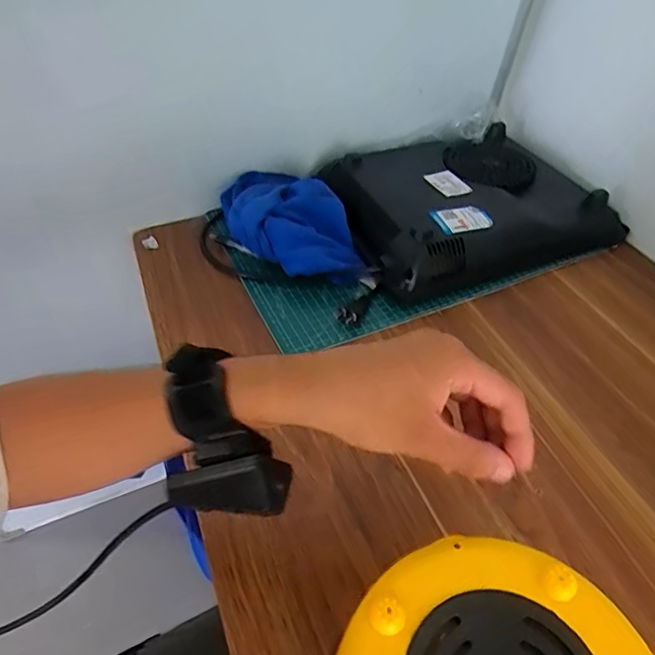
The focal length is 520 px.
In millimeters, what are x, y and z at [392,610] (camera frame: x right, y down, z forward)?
(32, 138, 255)

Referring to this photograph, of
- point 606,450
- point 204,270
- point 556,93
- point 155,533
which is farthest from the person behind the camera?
point 155,533

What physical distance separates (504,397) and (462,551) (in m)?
0.086

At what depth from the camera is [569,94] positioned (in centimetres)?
79.3

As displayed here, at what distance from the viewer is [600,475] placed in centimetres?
44.9

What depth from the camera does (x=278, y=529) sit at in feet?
1.368

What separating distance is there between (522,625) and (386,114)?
0.673 metres

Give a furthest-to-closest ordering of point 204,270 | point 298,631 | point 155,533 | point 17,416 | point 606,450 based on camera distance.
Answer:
point 155,533, point 204,270, point 606,450, point 298,631, point 17,416

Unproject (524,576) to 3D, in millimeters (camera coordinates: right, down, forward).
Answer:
(102, 129, 270)

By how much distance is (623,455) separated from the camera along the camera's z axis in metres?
0.464

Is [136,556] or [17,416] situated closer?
[17,416]

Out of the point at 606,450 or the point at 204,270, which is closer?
the point at 606,450

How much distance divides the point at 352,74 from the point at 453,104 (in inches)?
8.23

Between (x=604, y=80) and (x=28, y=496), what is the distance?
870 millimetres

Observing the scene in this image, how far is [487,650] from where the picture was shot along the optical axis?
25.3 cm

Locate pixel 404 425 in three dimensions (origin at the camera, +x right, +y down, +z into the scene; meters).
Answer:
(0.041, 0.052, 0.279)

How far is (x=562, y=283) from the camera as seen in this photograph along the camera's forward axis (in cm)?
61.7

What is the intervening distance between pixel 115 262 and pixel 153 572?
72.2cm

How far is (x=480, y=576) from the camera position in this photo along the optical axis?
0.271 meters

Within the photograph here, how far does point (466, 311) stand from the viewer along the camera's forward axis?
0.588m

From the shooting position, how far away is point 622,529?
0.420 metres

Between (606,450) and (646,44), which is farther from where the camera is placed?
(646,44)

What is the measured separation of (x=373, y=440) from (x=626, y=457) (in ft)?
1.001
